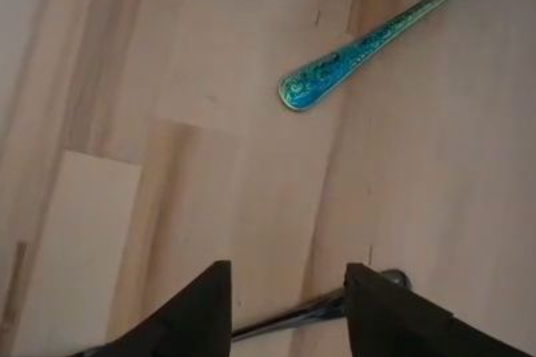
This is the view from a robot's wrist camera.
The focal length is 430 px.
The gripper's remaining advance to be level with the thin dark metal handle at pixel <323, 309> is 9.3 cm.
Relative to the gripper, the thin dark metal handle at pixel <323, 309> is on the right.
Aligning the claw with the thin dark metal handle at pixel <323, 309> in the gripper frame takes 2.2 cm right and 6.6 cm down.
